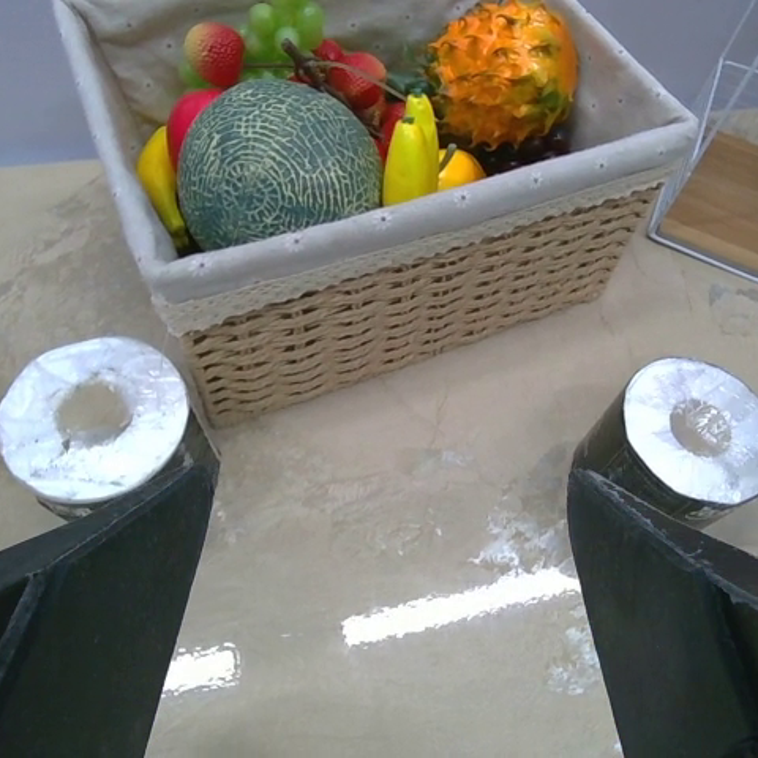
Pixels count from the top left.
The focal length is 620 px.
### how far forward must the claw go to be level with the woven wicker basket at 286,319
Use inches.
Around 7.6 inches

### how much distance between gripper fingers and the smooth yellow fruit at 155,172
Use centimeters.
Around 37.5 centimeters

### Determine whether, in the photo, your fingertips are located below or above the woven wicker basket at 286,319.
Below

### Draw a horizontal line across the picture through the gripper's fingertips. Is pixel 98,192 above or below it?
Above

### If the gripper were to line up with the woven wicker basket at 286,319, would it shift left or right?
Left

